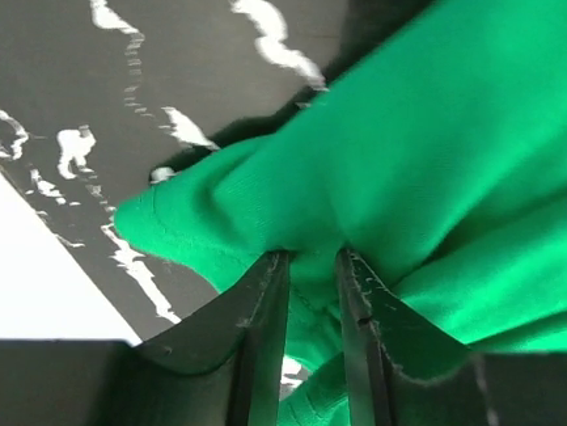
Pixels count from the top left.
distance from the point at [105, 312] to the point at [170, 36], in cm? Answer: Approximately 13.2 centimeters
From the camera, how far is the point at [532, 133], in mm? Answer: Approximately 101 millimeters
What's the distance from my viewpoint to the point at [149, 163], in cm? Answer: Approximately 15.4 centimeters
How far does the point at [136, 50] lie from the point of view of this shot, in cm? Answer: Approximately 13.1 centimeters
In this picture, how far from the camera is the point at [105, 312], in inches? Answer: Approximately 8.5 inches
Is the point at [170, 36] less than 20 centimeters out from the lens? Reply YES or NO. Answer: YES
